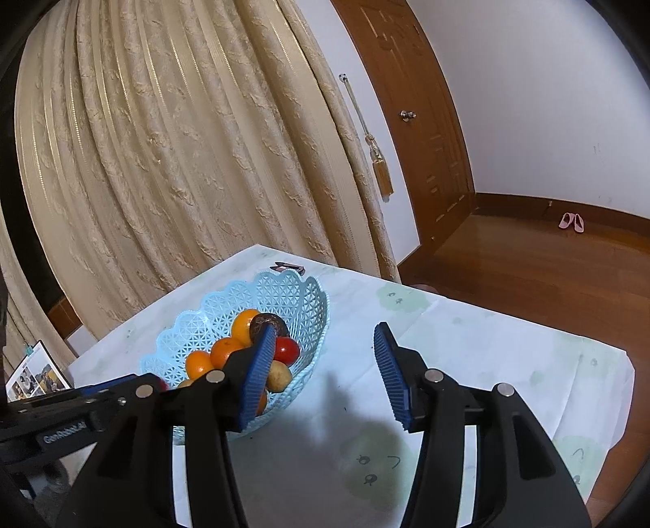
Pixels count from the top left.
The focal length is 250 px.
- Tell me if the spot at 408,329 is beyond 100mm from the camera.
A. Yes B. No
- A
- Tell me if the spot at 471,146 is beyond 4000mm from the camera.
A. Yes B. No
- B
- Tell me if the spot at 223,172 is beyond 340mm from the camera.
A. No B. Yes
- B
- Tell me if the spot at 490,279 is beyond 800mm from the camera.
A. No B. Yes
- B
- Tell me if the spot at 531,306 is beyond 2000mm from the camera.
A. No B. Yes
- A
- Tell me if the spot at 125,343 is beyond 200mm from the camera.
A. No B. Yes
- B
